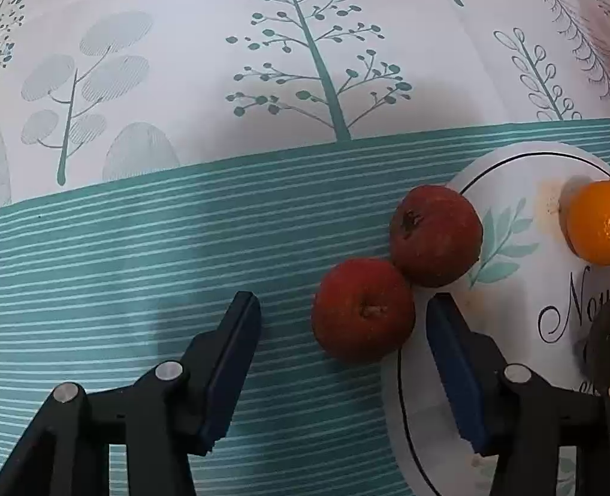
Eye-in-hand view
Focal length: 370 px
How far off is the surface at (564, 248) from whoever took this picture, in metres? 0.142 metres
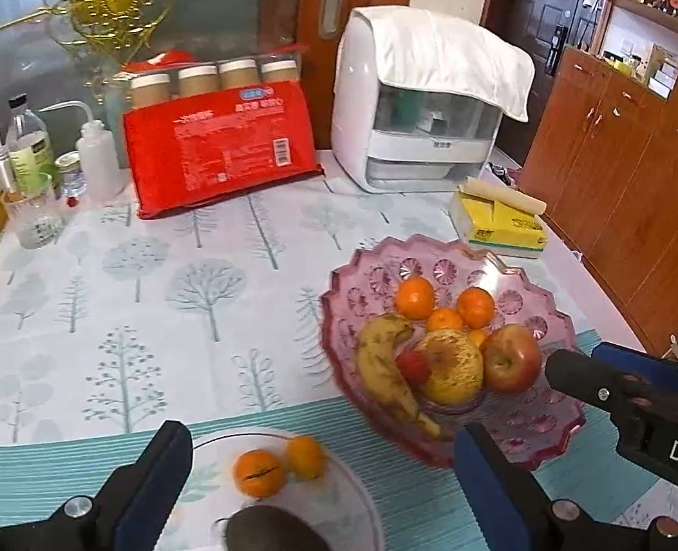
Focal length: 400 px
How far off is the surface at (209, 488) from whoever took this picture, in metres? 0.274 metres
